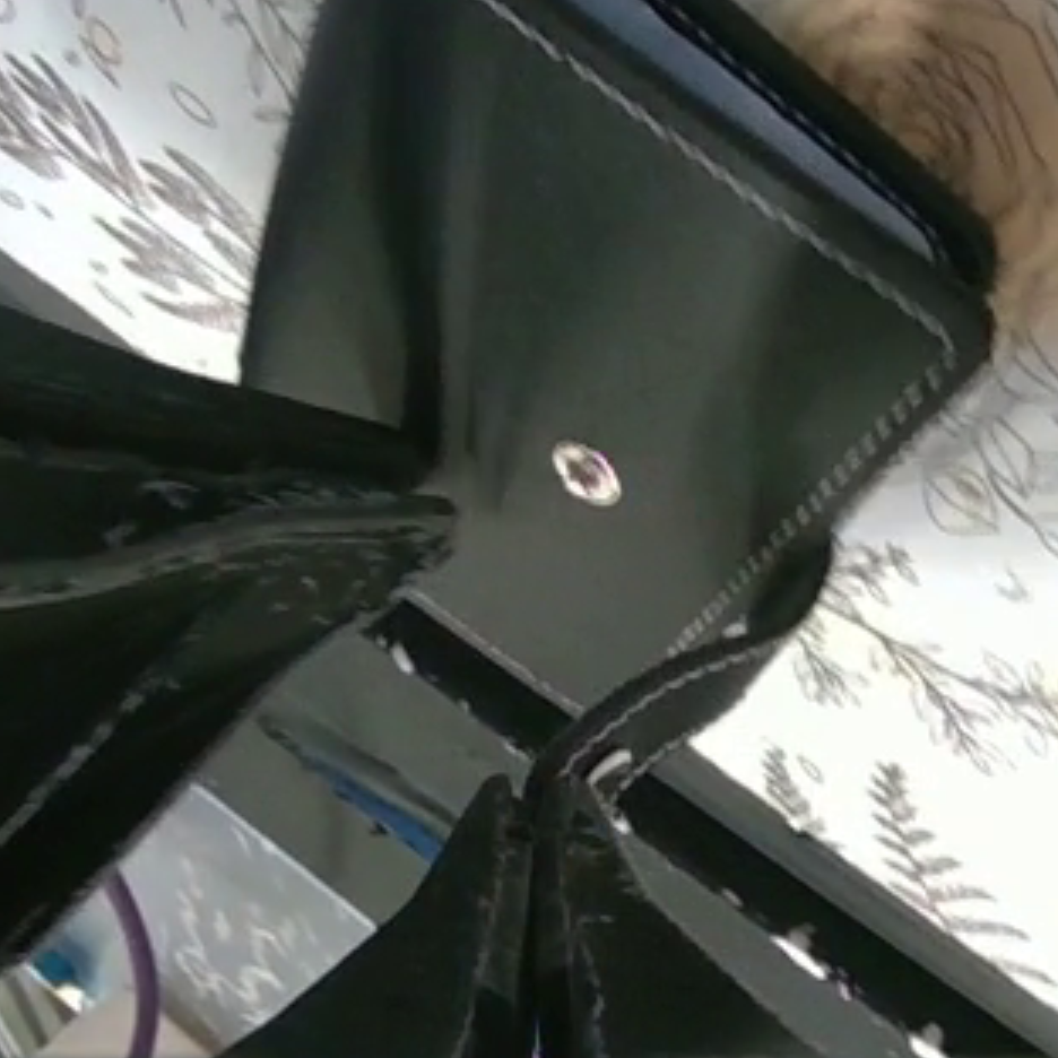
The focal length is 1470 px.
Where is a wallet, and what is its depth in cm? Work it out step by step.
Position in the image: (625, 276)
Endpoints: (309, 64), (829, 525)
Span in pixels = sqrt((829 - 309)^2 + (525 - 64)^2) = 695 px
Real span ≈ 7.3 cm
Distance = focal length * real span / span in pixels = 1470 * 7.3 / 695 = 15.4 cm
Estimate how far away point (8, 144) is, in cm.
23.6
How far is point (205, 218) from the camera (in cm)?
21.5
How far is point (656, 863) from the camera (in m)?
0.26
